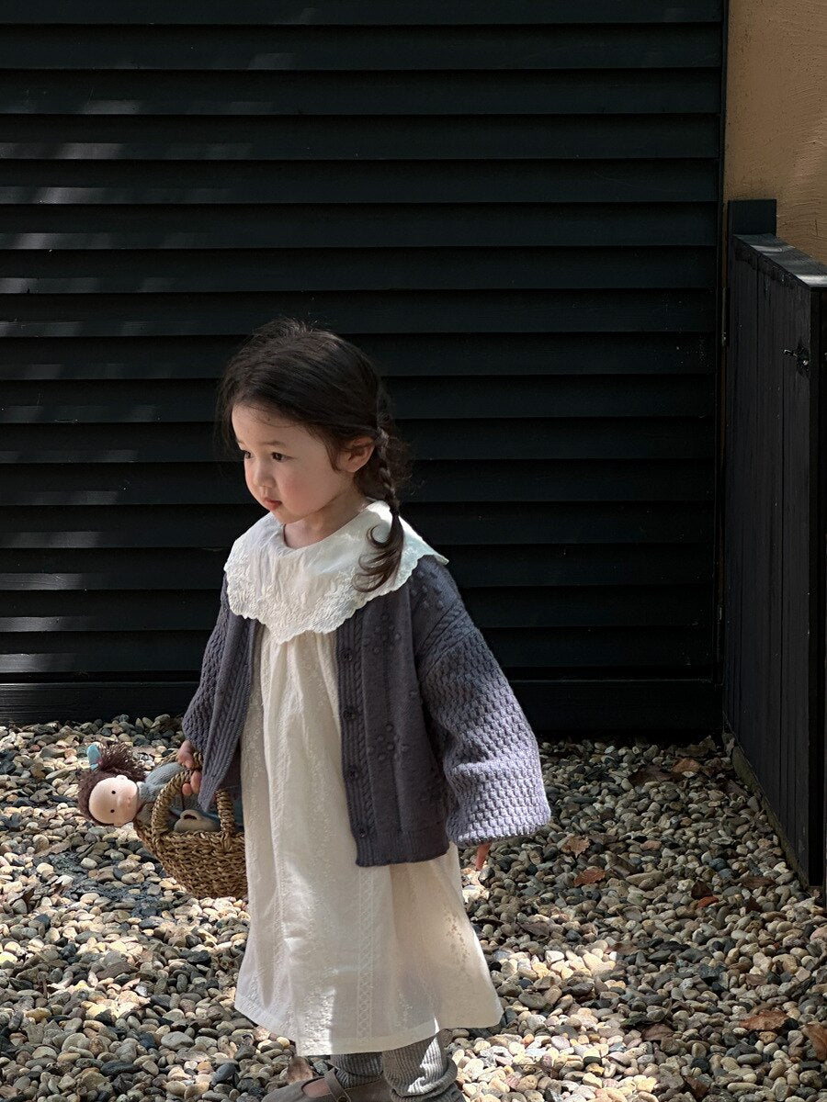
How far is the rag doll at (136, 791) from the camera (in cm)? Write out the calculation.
Opposite edges: (78, 789), (218, 802)
Physical span ≈ 25.3 cm
Apparent span = sqrt((218 - 78)^2 + (802 - 789)^2) = 141 px
Focal length ≈ 1450 px
Distance from the camera = focal length * physical span / apparent span = 1450 * 25.3 / 141 = 260.2 cm
